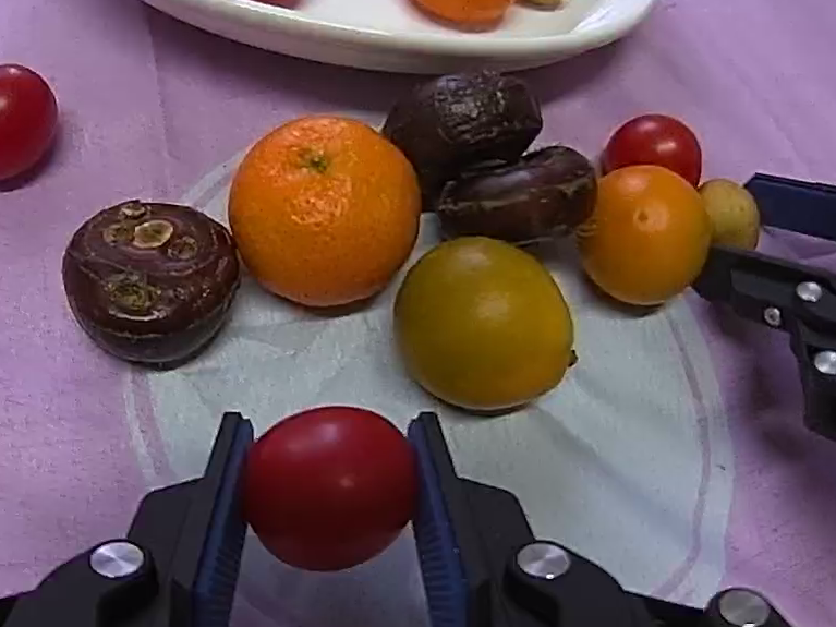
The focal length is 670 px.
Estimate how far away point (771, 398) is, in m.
0.165
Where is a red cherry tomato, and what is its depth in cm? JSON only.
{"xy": [329, 487], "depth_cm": 10.1}
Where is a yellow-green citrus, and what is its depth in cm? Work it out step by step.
Pixel: (482, 324)
Endpoints: (394, 324), (573, 324)
Size in the image = 573 - 394 = 179 px
Actual size ~ 4.0 cm
Depth = focal length * actual size / size in the image = 670 * 4.0 / 179 = 15.0 cm
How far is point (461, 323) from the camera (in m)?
0.138
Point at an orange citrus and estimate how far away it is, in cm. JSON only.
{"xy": [645, 234], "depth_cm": 15.7}
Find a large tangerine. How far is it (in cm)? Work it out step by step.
Pixel: (324, 209)
Endpoints: (262, 287), (383, 137)
Size in the image = sqrt((383 - 262)**2 + (287 - 137)**2) = 193 px
Actual size ~ 4.4 cm
Depth = focal length * actual size / size in the image = 670 * 4.4 / 193 = 15.3 cm
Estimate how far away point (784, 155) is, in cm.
22.2
